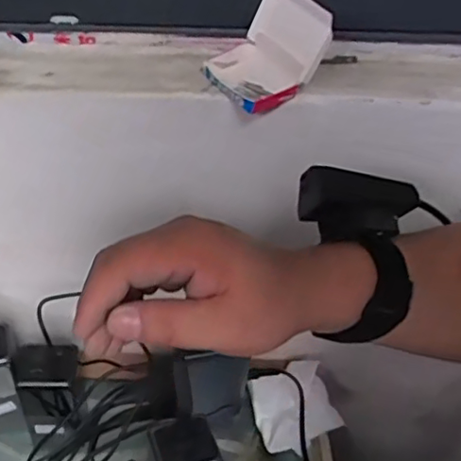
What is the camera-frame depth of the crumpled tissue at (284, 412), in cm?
64.9
